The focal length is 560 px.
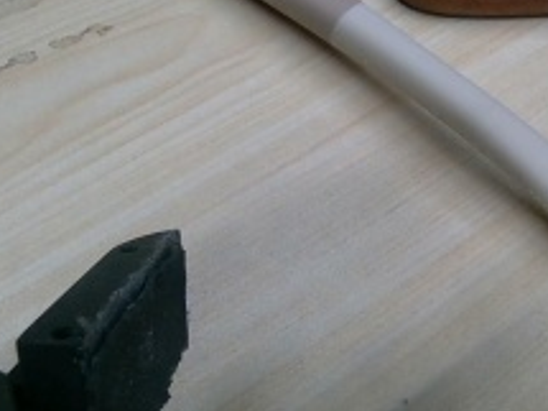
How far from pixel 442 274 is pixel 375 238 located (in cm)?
1.9

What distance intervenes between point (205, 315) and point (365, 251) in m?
0.042

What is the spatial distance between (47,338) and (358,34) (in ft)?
0.398

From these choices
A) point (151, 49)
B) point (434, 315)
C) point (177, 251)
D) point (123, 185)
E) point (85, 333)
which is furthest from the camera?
point (151, 49)

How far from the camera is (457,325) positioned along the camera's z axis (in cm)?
12.7

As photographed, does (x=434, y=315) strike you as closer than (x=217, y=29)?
Yes

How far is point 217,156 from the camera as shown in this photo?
154 millimetres

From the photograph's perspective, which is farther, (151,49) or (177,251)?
(151,49)

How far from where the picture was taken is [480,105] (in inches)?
5.72

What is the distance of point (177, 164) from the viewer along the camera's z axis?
0.153 m

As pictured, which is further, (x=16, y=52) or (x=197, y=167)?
(x=16, y=52)

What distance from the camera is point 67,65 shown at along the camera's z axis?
0.171m

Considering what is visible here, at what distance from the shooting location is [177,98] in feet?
0.540

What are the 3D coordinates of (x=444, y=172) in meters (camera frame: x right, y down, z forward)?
(0.047, -0.009, 0.149)

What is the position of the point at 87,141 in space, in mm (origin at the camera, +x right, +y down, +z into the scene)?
(-50, -17, 157)

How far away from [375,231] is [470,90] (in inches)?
1.85

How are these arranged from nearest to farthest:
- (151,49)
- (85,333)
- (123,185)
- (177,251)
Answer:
1. (85,333)
2. (177,251)
3. (123,185)
4. (151,49)

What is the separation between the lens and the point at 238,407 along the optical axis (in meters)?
0.121

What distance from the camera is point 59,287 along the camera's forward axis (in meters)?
0.136

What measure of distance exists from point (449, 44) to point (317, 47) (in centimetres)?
4.3

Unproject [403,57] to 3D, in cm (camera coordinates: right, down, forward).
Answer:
(3.7, -4.1, 15.3)

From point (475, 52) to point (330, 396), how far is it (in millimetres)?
117

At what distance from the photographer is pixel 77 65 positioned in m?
0.171
